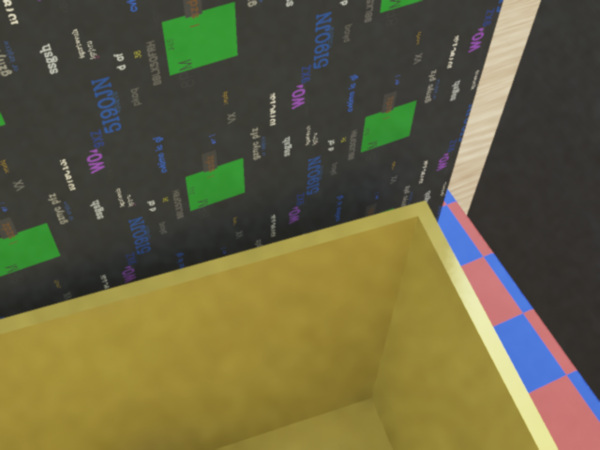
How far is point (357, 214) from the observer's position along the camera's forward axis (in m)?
0.323

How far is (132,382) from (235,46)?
0.492 feet

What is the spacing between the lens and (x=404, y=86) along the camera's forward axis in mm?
269

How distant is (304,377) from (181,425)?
0.059 meters

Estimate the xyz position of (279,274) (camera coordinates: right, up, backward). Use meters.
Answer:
(-0.007, -0.017, -0.282)

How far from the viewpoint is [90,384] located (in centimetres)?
30.2

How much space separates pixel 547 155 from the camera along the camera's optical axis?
833mm

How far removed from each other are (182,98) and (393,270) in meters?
0.119

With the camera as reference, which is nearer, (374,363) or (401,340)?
(401,340)

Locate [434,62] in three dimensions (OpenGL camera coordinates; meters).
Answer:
(0.044, 0.053, -0.266)

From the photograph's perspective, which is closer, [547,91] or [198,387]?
[198,387]

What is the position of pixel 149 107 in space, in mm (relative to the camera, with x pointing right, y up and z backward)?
(-42, 33, -226)

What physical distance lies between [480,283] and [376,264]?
0.180 metres

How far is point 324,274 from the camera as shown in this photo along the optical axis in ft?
0.964

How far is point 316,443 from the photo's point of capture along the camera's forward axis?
407 mm

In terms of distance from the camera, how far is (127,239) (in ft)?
0.888

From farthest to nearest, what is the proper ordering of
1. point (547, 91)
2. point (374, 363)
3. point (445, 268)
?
point (547, 91), point (374, 363), point (445, 268)

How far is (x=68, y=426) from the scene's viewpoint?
1.064ft

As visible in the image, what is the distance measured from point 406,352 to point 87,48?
7.69 inches

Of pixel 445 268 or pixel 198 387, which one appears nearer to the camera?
pixel 445 268

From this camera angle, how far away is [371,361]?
1.244ft

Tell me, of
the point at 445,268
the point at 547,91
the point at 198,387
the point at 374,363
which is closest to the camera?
the point at 445,268

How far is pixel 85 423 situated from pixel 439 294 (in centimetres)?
15.3
